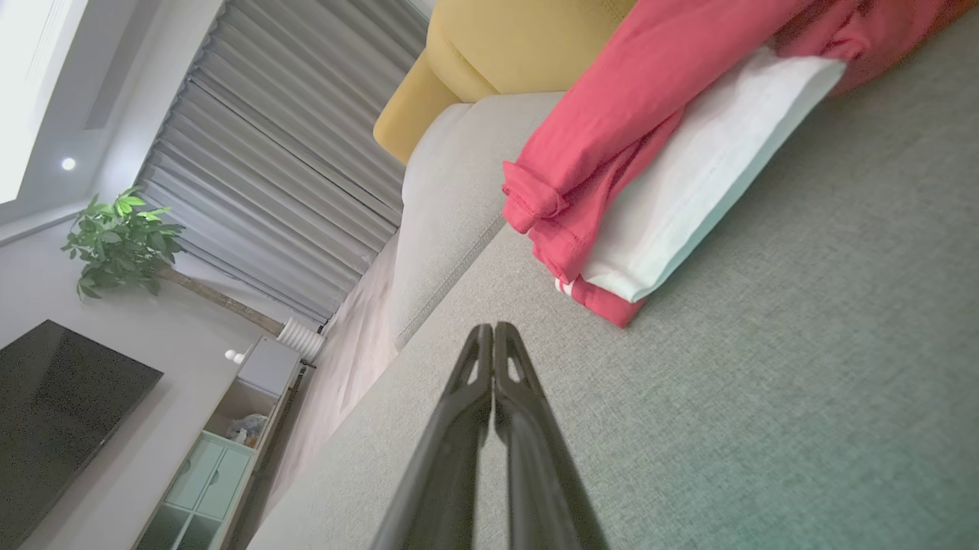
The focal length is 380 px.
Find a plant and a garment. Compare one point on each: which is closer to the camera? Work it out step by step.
Plant: pixel (119, 244), depth ≈ 255.0 cm
Garment: pixel (645, 155), depth ≈ 18.0 cm
Comparison: 18.0 < 255.0
Answer: garment
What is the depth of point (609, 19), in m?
0.466
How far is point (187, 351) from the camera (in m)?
2.764
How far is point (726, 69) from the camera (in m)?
0.164
